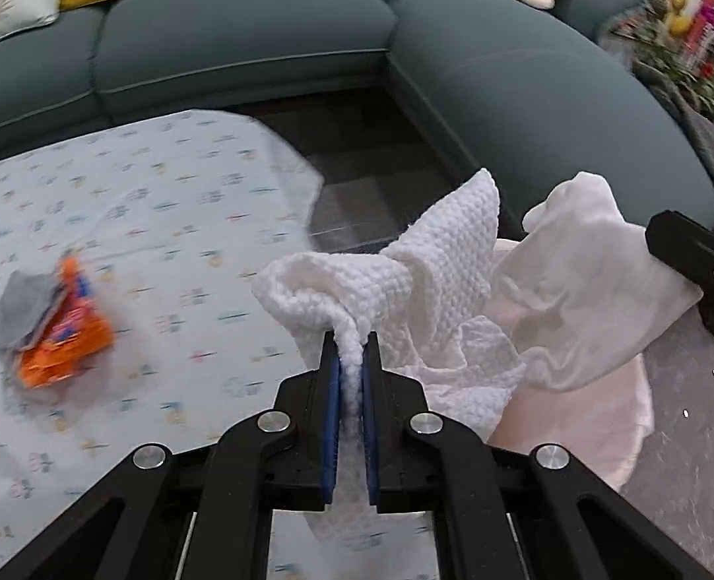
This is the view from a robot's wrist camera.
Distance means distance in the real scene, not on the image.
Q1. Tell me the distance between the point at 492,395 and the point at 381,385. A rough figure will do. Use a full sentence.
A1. The straight-line distance between the point at 492,395 and the point at 381,385 is 59 millimeters.

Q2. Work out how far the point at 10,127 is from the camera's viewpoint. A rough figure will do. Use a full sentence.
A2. In this image, the depth of the point at 10,127 is roughly 568 millimeters.

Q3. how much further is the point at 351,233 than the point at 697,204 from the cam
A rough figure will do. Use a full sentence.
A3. The point at 351,233 sits deeper in the scene than the point at 697,204, by 331 millimeters.

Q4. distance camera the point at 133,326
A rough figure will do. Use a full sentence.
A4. From where the picture was taken, the point at 133,326 is about 284 millimeters away.

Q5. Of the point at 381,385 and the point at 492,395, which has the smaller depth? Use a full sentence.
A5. Of the point at 381,385 and the point at 492,395, nearest the camera position is the point at 381,385.

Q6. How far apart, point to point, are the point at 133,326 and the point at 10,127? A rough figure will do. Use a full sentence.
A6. The direct distance between the point at 133,326 and the point at 10,127 works out to 712 millimeters.

